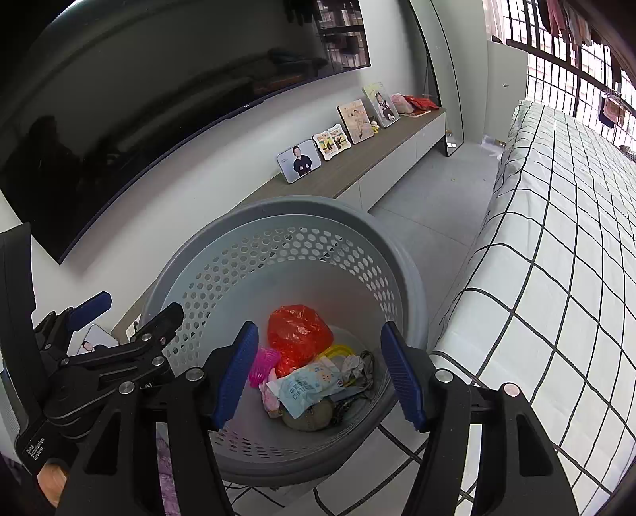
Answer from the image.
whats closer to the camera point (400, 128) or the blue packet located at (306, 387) blue packet located at (306, 387)
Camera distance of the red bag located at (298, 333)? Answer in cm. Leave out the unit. 35.7
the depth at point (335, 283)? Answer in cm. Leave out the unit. 30.6
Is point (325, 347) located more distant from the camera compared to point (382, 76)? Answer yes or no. No
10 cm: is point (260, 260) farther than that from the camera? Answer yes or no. Yes
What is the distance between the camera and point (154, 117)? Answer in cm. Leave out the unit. 43.5
